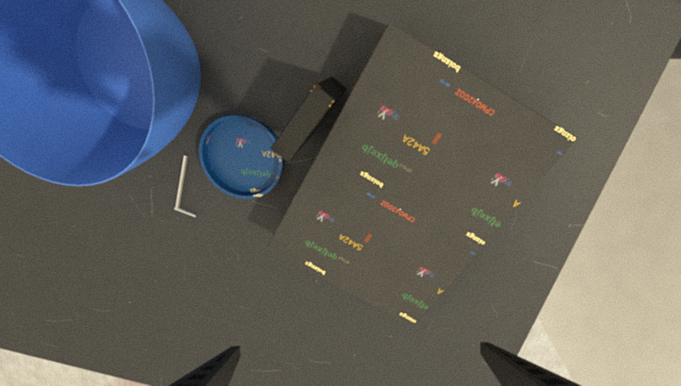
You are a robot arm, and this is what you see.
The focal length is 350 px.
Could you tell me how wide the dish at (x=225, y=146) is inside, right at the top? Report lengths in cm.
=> 9.1
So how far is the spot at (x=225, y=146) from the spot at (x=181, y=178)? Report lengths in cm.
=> 7.4
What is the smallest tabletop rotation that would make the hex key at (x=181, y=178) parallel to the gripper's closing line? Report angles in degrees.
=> 71
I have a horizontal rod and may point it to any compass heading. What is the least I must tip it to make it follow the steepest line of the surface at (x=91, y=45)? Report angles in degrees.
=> 0
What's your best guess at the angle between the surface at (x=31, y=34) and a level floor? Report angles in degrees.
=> 75
